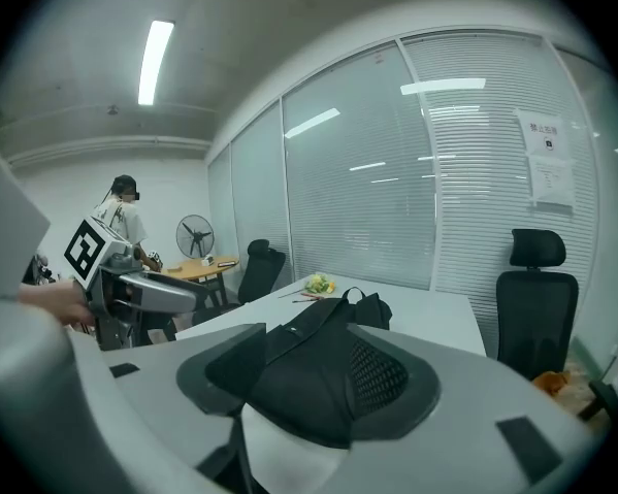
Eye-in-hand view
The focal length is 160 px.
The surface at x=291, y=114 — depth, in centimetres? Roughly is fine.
Approximately 110 centimetres.
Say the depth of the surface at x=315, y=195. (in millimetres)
Roughly 1116 millimetres.
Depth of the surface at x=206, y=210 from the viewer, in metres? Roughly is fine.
Its depth is about 2.57 metres.
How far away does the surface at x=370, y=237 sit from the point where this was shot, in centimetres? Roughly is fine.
I'd estimate 92 centimetres.
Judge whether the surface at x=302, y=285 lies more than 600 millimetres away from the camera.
yes
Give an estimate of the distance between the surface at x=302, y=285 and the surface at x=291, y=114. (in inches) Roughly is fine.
It's about 55 inches.
